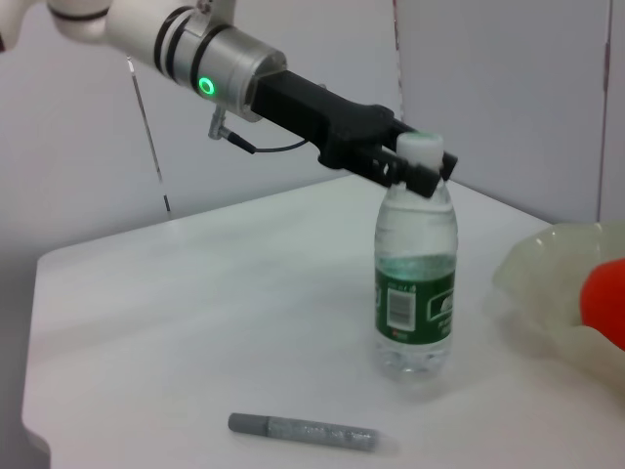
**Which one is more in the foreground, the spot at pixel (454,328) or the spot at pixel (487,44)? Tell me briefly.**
Going with the spot at pixel (454,328).

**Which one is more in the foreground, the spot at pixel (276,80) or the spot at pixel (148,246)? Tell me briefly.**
Going with the spot at pixel (276,80).

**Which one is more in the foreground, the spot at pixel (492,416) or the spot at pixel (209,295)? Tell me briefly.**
Going with the spot at pixel (492,416).

